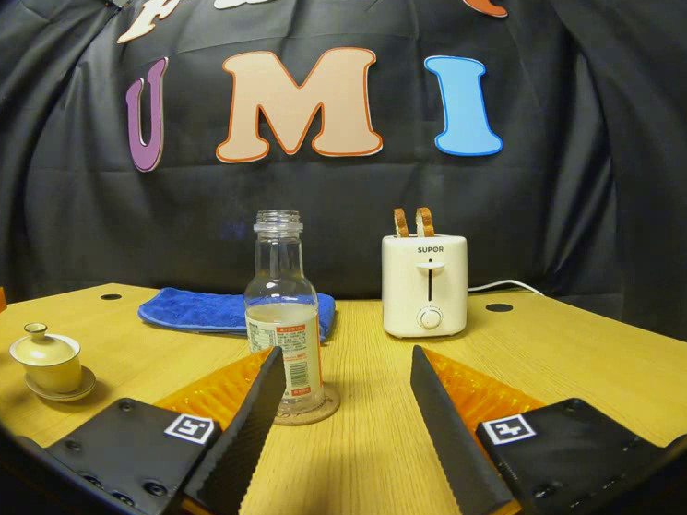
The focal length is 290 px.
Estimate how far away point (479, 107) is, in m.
0.59
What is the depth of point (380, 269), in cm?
62.6
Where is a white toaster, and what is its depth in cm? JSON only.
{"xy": [424, 282], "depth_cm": 38.0}
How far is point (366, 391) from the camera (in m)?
0.25
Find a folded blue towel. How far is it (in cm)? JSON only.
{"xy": [199, 312], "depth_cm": 42.5}
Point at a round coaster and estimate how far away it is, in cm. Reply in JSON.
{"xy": [313, 415], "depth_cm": 20.3}
